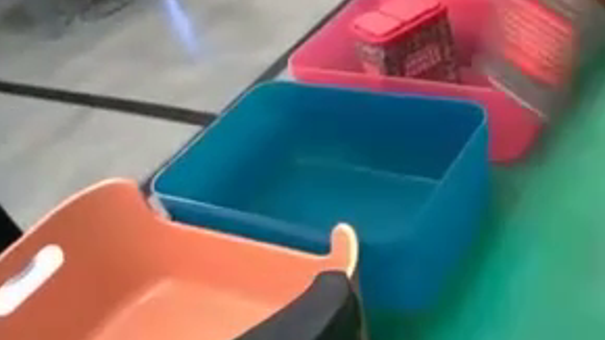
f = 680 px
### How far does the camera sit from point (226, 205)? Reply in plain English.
From where the picture was taken, point (226, 205) is about 494mm away.

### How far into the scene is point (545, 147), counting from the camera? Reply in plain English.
The range from the camera to point (545, 147) is 468mm.

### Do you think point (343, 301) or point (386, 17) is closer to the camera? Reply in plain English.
Weighing point (343, 301) against point (386, 17) for camera distance, the nearer is point (343, 301).

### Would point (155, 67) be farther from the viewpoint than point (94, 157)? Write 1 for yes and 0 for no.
1

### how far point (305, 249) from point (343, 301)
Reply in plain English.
The vector from point (305, 249) to point (343, 301) has a length of 287mm.

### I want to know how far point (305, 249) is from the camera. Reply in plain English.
Point (305, 249) lies at roughly 379mm from the camera.

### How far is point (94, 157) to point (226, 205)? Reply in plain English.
As the crow flies, point (94, 157) to point (226, 205) is 2146mm.

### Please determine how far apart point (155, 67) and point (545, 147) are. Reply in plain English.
The direct distance between point (155, 67) and point (545, 147) works out to 2679mm.

